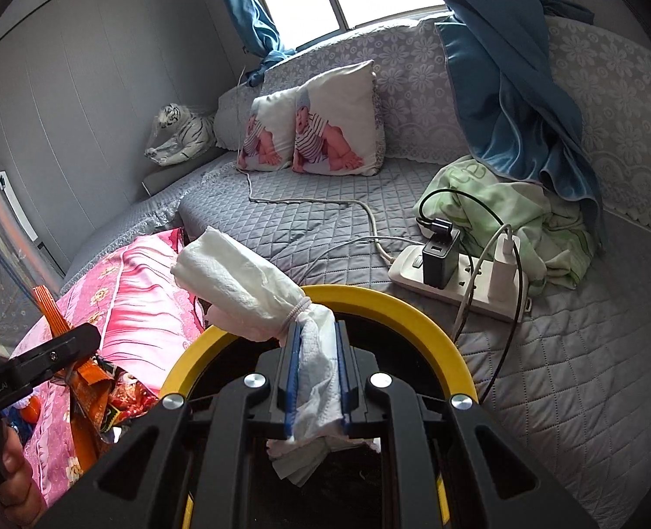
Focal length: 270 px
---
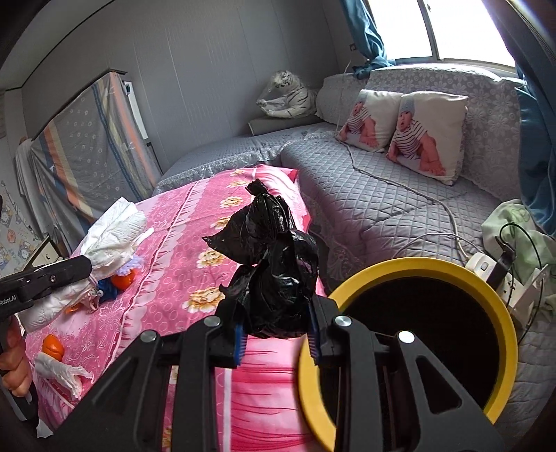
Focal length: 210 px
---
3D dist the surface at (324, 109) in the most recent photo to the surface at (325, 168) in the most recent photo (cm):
132
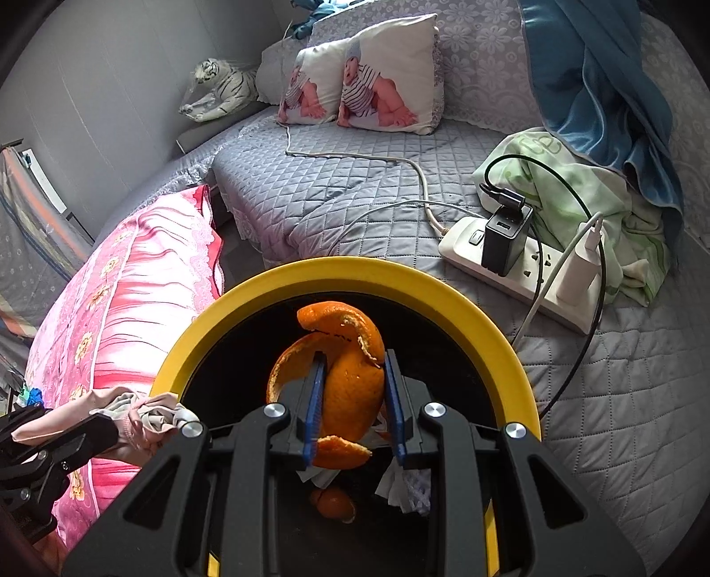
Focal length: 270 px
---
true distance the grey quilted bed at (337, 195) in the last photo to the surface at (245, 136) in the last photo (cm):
91
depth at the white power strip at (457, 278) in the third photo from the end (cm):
32
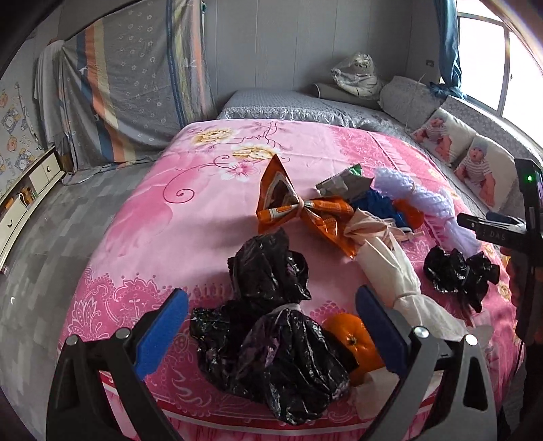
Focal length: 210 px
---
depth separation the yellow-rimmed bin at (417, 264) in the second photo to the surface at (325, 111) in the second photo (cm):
154
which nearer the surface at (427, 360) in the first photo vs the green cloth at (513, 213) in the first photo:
surface at (427, 360) in the first photo
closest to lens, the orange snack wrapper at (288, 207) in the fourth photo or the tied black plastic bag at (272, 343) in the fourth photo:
tied black plastic bag
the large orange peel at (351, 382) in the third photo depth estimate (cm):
10
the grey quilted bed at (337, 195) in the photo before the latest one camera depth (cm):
48
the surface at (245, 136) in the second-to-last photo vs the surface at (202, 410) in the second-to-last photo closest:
surface at (202, 410) in the second-to-last photo
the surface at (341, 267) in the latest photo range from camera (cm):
21
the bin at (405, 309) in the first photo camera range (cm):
22
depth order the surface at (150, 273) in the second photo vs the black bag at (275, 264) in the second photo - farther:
surface at (150, 273) in the second photo
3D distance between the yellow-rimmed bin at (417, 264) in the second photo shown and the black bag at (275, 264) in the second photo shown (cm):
24
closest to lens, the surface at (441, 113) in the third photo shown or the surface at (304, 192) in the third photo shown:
surface at (304, 192) in the third photo shown
